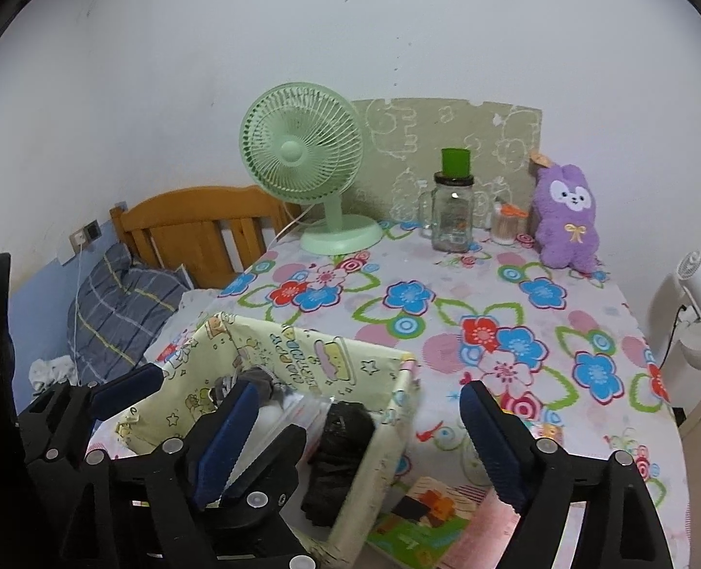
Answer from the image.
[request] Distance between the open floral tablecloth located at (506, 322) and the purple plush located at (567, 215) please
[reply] 10.4 inches
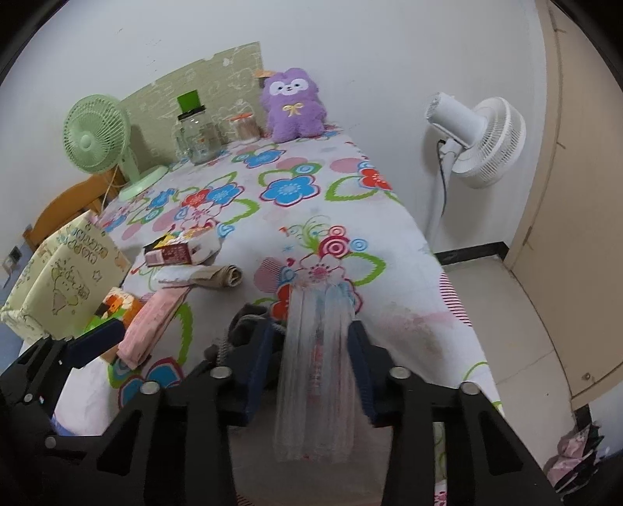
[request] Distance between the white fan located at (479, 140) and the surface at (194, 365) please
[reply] 27.7 inches
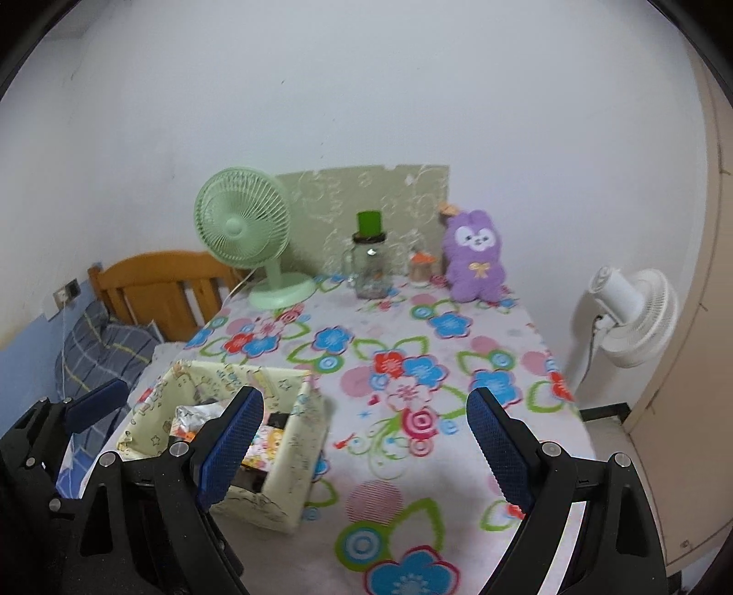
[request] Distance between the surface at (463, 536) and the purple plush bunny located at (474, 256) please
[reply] 20.5 inches
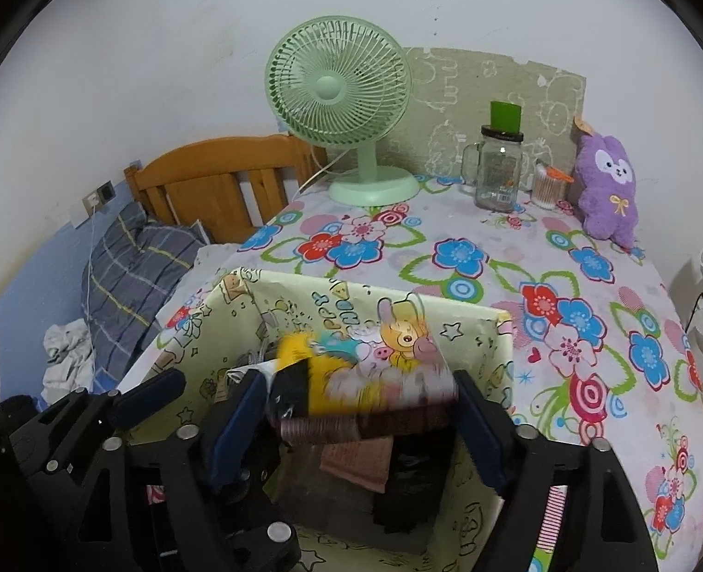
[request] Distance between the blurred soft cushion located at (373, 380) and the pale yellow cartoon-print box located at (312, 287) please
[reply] 3.7 inches
